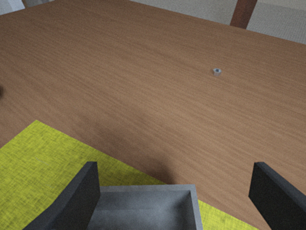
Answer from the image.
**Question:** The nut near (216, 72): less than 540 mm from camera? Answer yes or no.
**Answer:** Yes

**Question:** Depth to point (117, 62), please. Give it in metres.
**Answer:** Approximately 0.472 m

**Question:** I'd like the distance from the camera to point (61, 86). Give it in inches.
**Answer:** Approximately 15.8 in

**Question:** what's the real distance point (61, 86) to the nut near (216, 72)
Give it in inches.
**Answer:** Approximately 14.8 in

